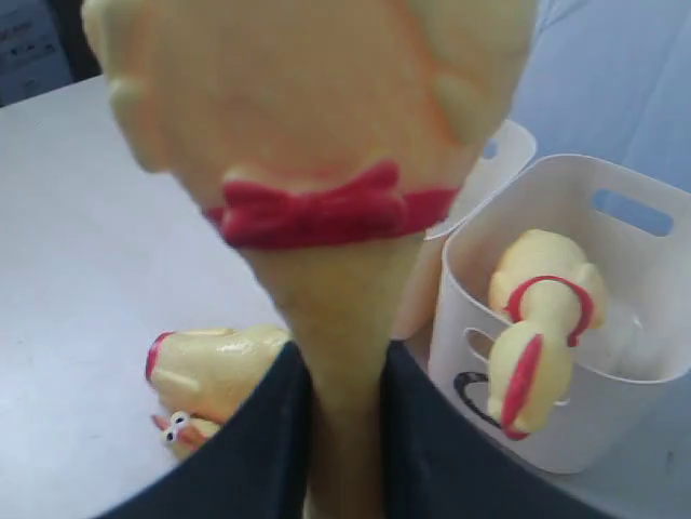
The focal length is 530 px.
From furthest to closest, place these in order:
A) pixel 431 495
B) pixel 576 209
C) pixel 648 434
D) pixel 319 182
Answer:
1. pixel 576 209
2. pixel 648 434
3. pixel 319 182
4. pixel 431 495

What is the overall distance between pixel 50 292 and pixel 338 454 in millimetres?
551

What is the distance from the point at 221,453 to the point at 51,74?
1846mm

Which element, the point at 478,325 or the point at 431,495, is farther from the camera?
the point at 478,325

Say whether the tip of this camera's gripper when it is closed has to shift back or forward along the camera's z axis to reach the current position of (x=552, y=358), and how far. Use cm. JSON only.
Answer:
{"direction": "forward", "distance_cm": 13.8}

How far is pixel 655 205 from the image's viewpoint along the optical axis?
0.501 metres

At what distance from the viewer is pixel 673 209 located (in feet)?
1.615

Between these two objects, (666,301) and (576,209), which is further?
(576,209)

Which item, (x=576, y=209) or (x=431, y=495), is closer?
(x=431, y=495)

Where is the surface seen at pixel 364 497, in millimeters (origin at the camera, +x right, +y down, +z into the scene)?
(4, 52, 107)

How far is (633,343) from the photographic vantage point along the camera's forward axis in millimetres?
519

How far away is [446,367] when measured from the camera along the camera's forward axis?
17.45 inches

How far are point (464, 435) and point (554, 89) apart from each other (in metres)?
0.709

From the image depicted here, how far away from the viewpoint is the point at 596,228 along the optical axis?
550 mm

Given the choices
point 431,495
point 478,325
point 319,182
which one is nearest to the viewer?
point 431,495

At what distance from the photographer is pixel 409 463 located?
2.86 inches

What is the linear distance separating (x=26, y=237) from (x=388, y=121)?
66.4 centimetres

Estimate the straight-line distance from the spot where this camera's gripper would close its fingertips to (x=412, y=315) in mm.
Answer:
369

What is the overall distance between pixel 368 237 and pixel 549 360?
7.97 inches

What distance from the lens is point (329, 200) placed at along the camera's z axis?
0.084 metres

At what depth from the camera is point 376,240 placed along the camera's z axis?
0.089 meters

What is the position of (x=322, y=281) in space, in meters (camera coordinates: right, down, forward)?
(-0.004, 0.008, 0.091)

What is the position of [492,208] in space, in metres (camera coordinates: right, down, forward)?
(0.129, -0.025, 0.462)

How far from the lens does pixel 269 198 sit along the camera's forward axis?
3.30 inches

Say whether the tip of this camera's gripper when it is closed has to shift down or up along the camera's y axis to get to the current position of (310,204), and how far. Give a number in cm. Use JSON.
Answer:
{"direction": "up", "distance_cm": 3.7}

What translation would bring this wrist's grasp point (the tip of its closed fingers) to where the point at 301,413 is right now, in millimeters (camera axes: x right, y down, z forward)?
(-7, -2, -29)

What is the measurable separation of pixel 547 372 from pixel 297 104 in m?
0.223
